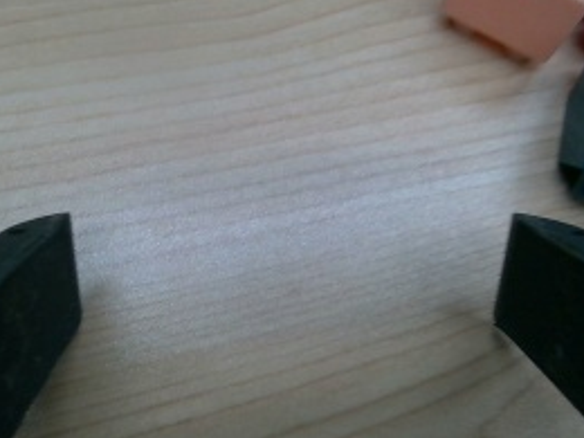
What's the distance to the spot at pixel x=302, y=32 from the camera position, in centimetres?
13.7
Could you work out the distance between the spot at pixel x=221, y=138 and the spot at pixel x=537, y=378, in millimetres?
85
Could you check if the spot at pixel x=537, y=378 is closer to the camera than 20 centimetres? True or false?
True.
